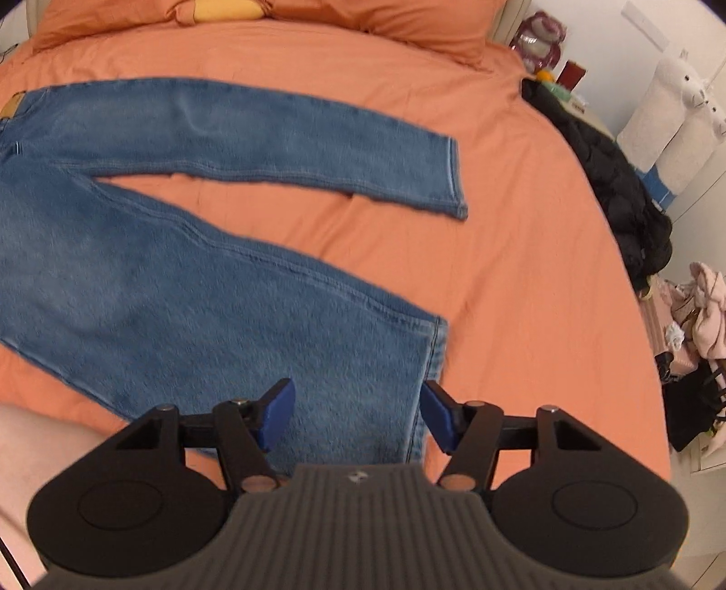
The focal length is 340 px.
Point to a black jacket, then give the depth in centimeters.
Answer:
(613,182), 74.5 centimeters

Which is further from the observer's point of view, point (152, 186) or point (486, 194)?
point (486, 194)

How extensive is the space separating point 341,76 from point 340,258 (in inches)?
14.77

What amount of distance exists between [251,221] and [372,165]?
6.50 inches

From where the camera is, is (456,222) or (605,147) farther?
(605,147)

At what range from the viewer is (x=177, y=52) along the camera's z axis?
0.44 m

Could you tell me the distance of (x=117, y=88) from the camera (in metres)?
0.35

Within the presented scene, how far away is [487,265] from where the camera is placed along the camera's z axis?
1.167 ft

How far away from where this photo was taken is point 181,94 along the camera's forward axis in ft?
1.20

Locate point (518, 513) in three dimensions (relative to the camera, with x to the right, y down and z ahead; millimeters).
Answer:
(28, 36, 47)

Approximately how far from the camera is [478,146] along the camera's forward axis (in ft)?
1.54

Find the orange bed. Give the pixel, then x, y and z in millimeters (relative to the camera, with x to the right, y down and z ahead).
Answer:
(522,272), at (193, -47, 369)

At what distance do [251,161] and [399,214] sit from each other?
0.588ft

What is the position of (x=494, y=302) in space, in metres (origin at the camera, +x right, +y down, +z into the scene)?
(0.141, -0.010, 0.336)

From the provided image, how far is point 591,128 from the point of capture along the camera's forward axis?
2.696ft

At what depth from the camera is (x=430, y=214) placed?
1.193ft

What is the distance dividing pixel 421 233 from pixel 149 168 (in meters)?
0.32

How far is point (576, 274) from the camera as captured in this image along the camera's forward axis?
1.314 ft
